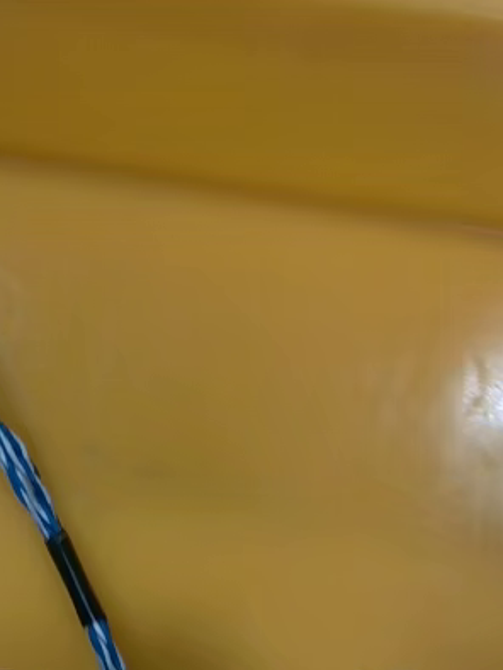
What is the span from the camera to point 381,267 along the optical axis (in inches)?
5.92

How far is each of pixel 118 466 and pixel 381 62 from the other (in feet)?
0.30

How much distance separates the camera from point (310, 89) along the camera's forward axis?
117 millimetres

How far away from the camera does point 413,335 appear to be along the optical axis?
14.9cm

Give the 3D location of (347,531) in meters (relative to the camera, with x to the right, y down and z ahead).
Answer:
(0.020, 0.042, 0.142)

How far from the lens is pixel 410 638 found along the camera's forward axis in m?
0.14

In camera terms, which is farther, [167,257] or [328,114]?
[167,257]

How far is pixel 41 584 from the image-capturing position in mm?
133

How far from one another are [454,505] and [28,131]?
119 mm

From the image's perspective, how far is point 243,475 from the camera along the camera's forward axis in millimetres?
141

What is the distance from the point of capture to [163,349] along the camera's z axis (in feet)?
0.47

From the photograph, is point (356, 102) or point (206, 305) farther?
point (206, 305)

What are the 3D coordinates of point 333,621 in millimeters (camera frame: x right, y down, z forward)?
(17, 60, 139)

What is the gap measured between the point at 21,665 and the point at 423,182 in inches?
5.06

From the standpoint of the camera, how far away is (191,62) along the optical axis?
0.11m

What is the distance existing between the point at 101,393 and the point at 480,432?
0.08 metres

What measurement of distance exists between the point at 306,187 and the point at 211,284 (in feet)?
0.09

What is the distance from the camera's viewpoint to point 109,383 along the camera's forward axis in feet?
0.46

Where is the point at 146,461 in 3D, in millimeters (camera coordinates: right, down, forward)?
(-22, 27, 139)

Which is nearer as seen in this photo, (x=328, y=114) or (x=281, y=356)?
(x=328, y=114)
